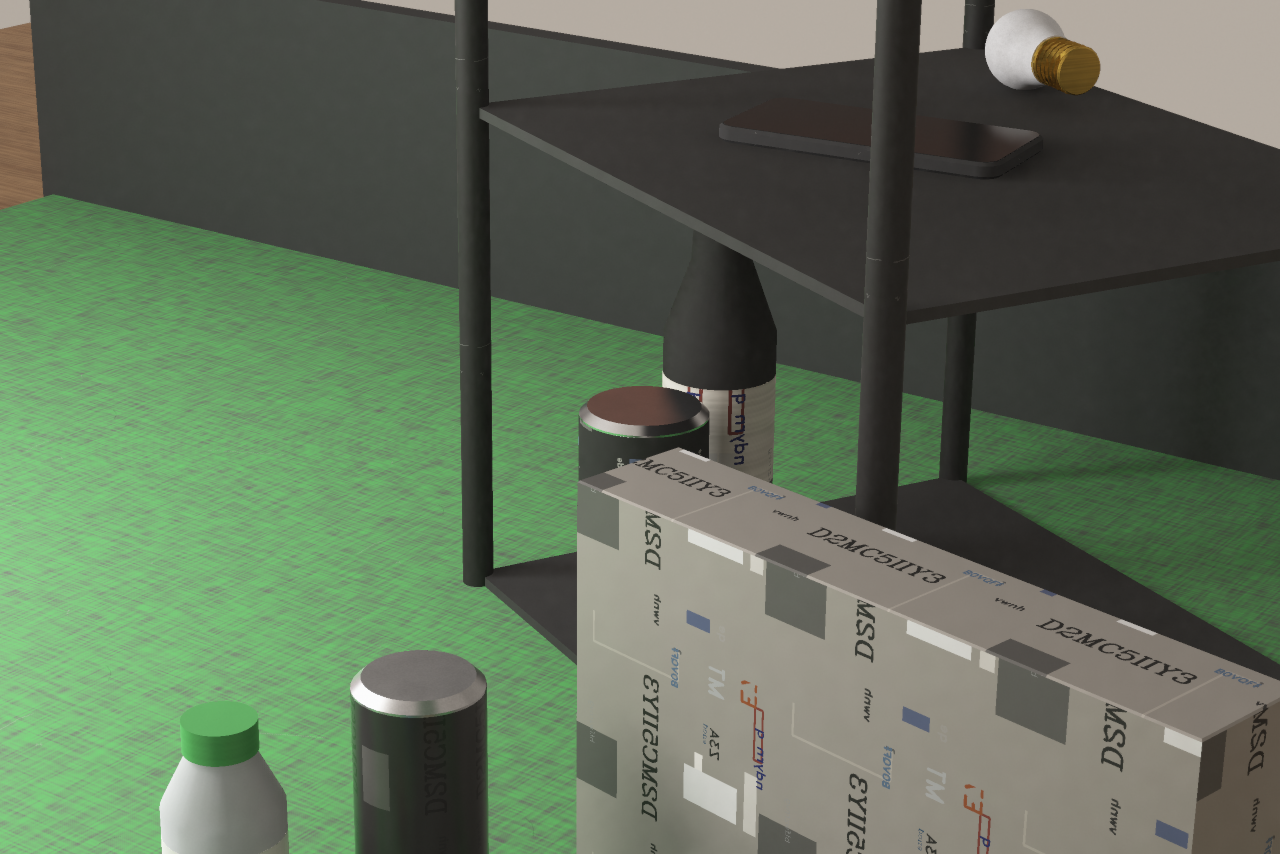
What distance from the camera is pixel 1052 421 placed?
1.660m

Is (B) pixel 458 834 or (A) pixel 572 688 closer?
(B) pixel 458 834

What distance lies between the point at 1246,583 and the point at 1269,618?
45 millimetres

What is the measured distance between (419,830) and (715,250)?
1.439ft

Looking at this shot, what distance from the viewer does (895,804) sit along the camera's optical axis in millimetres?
960

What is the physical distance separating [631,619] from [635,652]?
0.045 feet

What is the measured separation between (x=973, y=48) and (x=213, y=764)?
674mm

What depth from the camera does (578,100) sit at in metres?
1.347

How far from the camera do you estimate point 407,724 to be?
0.998 metres

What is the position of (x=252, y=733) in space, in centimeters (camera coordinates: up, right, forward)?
(-11.8, -14.9, 101.0)

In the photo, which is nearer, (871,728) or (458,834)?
(871,728)

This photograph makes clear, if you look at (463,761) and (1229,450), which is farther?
(1229,450)

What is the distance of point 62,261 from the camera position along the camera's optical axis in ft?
6.458

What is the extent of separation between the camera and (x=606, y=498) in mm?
1040

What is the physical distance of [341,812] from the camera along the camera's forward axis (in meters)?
1.190

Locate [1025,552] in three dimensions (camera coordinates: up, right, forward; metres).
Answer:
(-0.070, 0.214, 1.462)

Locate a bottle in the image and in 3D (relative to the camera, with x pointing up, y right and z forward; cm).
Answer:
(223, 787), at (-13.8, -16.0, 100.7)

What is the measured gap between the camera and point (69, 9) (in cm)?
206.7
